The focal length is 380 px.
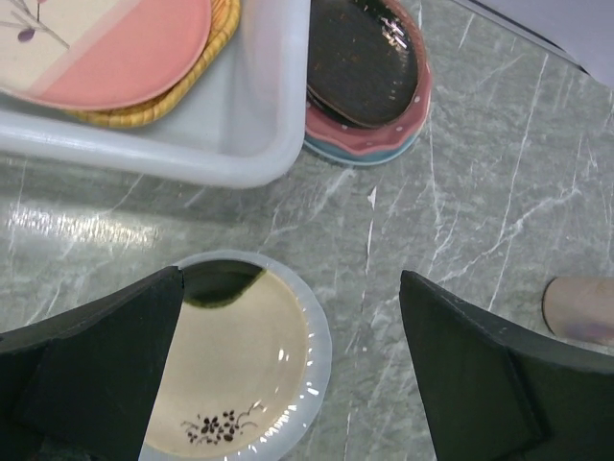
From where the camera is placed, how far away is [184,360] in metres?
0.29

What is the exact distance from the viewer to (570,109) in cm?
56.9

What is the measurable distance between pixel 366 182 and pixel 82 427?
14.22 inches

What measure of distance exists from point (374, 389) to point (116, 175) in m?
0.33

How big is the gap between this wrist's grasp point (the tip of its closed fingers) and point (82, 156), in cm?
13.4

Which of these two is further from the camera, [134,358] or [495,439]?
[134,358]

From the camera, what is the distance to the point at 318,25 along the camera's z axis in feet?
1.17

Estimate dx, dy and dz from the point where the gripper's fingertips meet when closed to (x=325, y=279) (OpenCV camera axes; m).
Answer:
(0.026, 0.030, 0.232)

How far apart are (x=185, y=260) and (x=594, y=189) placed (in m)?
0.61

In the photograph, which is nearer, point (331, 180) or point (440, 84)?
point (331, 180)

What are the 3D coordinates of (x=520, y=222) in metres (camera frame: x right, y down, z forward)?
(0.290, -0.014, 0.503)

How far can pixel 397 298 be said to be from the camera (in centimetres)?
41.4

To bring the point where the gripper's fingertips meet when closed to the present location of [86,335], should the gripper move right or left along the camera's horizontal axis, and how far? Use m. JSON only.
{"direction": "left", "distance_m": 0.044}

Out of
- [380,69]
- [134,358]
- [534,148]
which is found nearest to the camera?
[134,358]

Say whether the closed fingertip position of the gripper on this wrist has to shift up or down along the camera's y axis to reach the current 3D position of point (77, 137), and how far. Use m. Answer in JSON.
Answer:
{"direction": "up", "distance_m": 0.067}

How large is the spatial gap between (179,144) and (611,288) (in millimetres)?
507

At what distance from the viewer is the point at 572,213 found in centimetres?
55.0

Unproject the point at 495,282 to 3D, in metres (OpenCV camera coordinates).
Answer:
(0.242, 0.063, 0.475)

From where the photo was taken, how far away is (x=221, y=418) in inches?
11.82

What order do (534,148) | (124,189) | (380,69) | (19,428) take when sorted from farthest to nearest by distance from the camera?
(534,148) → (380,69) → (124,189) → (19,428)

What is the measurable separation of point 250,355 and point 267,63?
228 millimetres

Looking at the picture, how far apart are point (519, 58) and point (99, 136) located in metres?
0.57

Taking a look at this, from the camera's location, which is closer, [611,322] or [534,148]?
[611,322]

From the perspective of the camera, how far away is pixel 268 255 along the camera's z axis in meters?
0.36

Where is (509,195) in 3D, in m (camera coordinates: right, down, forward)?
(0.273, -0.050, 0.499)

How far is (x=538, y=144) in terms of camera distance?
1.746 feet

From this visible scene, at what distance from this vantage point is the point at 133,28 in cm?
29.5
